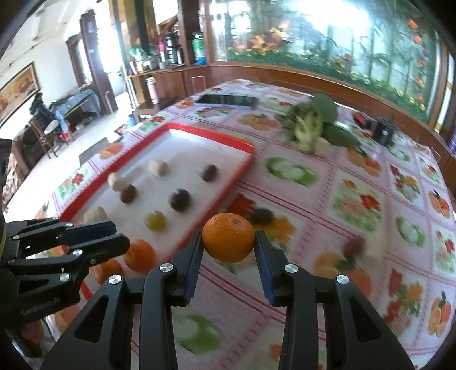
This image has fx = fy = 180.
**What's the minimum gripper opening that fits around the orange mandarin? Tell me briefly.**
Maybe 3.4 cm.

**Let me know the depth of the orange mandarin. Tell me briefly.**
Roughly 10.2 cm.

